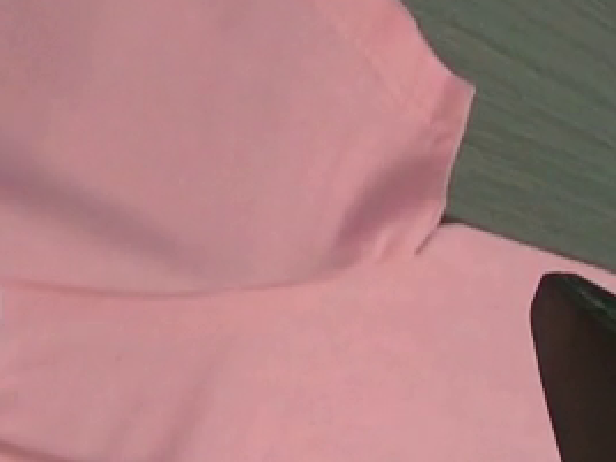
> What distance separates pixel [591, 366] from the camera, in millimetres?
125 millimetres
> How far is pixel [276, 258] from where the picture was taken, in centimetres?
31.4 centimetres
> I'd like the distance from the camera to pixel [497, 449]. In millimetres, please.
417 millimetres
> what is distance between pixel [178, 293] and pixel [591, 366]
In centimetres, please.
18.5 centimetres
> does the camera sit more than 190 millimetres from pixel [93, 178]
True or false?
true
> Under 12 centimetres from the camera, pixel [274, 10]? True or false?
false
